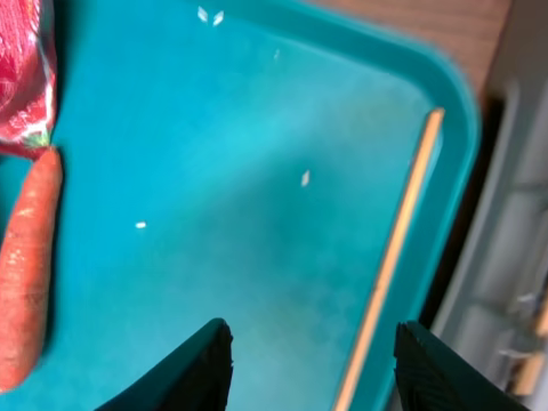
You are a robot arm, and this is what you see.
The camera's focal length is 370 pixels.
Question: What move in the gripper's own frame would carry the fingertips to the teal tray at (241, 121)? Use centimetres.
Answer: Move the gripper 3.9 cm left, 2.8 cm up and 12.9 cm forward.

